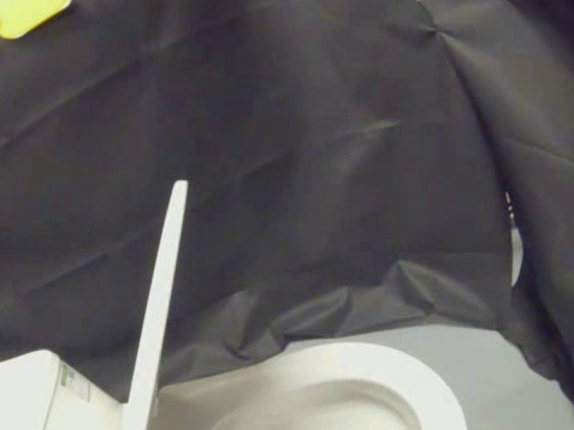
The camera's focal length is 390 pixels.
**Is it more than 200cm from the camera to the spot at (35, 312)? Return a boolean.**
false

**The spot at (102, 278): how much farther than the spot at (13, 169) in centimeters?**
18.7cm

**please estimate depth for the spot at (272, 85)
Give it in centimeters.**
81.7cm

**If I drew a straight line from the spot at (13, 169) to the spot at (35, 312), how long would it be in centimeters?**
48.2cm

